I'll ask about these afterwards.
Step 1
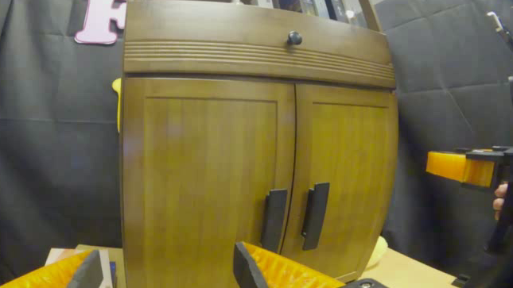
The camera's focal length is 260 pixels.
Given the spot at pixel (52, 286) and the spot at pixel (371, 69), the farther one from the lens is the spot at pixel (371, 69).
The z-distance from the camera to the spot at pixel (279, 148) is 40 cm.
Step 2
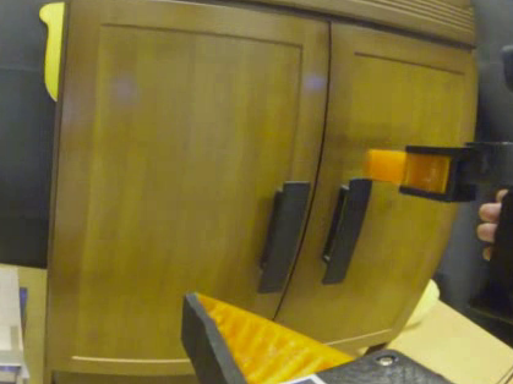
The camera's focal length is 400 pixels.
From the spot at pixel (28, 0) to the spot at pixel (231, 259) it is 85 cm.
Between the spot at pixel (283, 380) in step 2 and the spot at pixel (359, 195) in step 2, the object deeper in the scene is the spot at pixel (359, 195) in step 2.
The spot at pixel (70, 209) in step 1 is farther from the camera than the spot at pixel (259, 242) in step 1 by 39 cm.
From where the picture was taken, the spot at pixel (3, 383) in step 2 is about 43 cm away.
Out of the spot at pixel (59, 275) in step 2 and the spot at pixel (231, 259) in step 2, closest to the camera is the spot at pixel (59, 275) in step 2.
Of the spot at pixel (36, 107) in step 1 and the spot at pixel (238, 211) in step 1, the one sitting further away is the spot at pixel (36, 107) in step 1.
